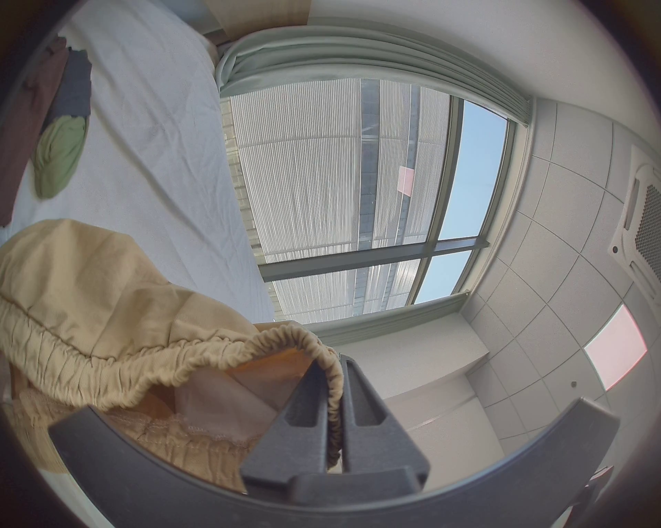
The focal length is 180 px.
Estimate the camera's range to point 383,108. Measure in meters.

0.903 m

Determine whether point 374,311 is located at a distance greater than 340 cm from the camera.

no

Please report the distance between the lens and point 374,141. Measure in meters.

1.045 m

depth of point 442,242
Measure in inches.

69.4 in

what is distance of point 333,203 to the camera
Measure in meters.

1.292 m

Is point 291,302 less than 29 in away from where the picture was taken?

no

